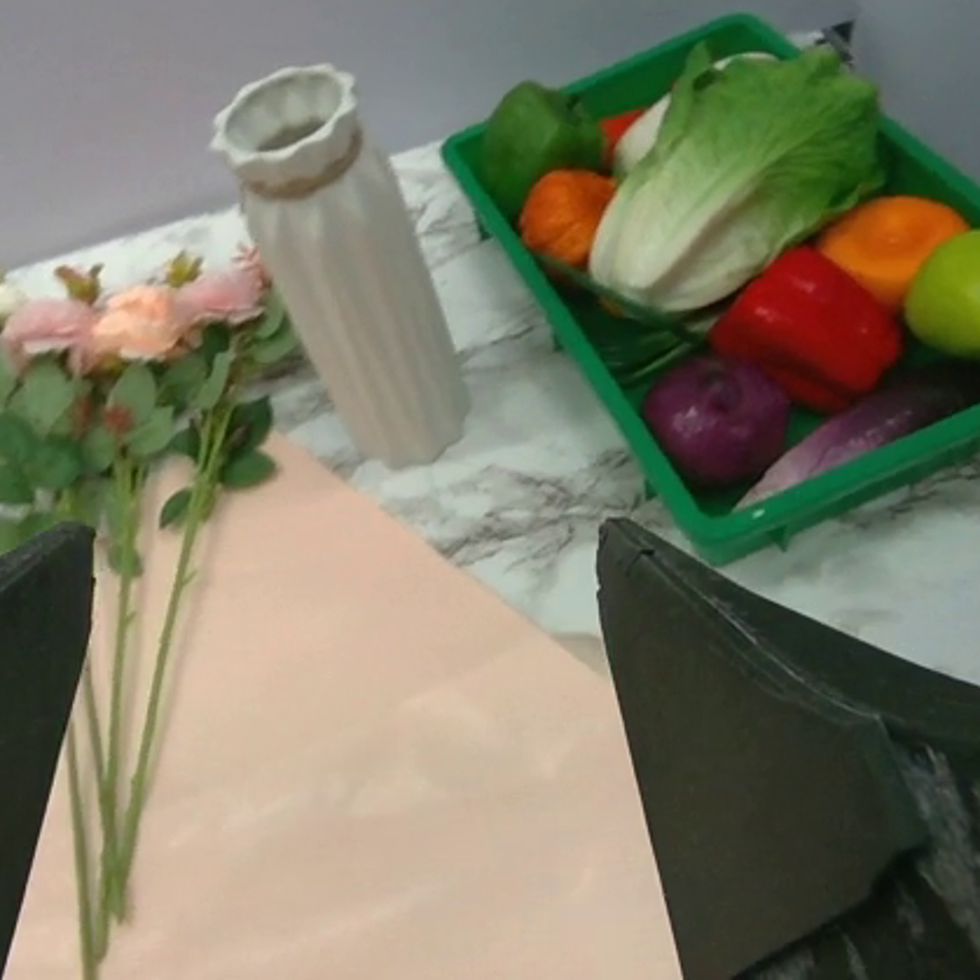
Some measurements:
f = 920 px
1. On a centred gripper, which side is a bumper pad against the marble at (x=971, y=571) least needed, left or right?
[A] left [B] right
[A] left
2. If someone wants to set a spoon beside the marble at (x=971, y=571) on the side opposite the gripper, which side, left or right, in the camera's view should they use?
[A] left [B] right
[B] right
